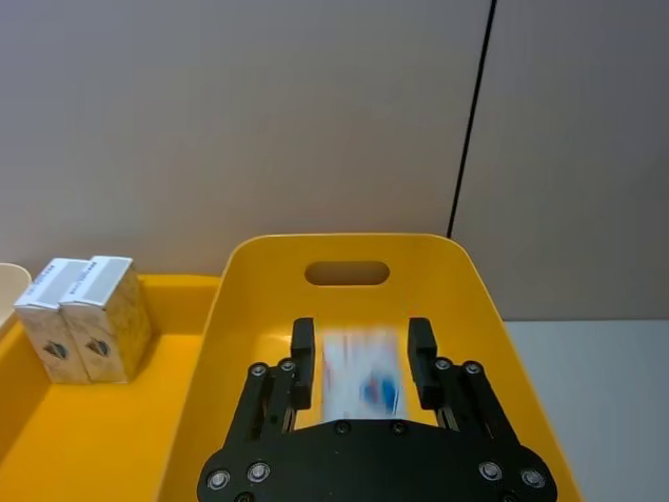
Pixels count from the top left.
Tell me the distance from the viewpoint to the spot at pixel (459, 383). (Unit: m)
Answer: It's 0.141 m away.
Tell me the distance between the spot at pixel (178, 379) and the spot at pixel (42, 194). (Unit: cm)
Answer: Roughly 20.2 cm.
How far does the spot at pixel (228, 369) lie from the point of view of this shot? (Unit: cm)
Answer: 32.3 cm from the camera.
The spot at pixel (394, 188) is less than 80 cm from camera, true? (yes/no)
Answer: Yes
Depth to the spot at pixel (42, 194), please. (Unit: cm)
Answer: About 35.6 cm from the camera.
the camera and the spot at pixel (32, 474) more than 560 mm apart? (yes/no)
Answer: No
